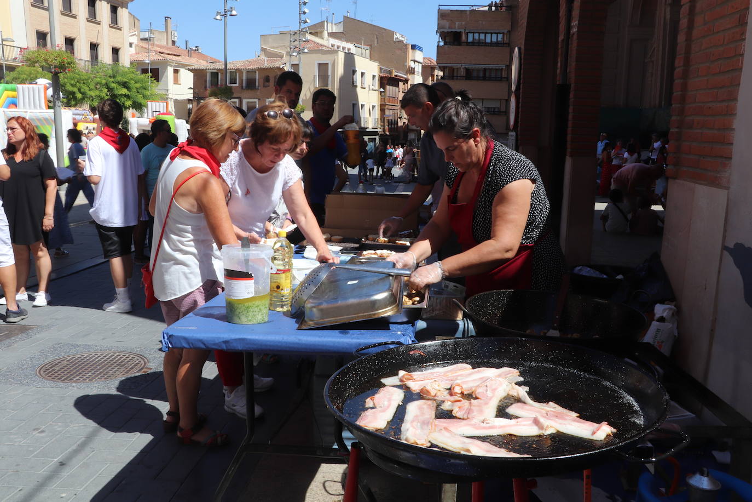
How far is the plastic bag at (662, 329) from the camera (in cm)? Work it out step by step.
Edges: (672, 304), (656, 348)
True size ≈ 30.3 cm
Size in pixels = √((672 − 656)² + (348 − 304)²) = 47 px
Focal length ≈ 620 px
Depth = focal length × true size ÷ size in pixels = 620 × 30.3 ÷ 47 = 399.7 cm
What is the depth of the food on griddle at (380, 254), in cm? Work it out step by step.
Edges: (361, 253), (396, 253)
True size ≈ 20.9 cm
Size in pixels = 396 − 361 = 35 px
Depth = focal length × true size ÷ size in pixels = 620 × 20.9 ÷ 35 = 370.2 cm
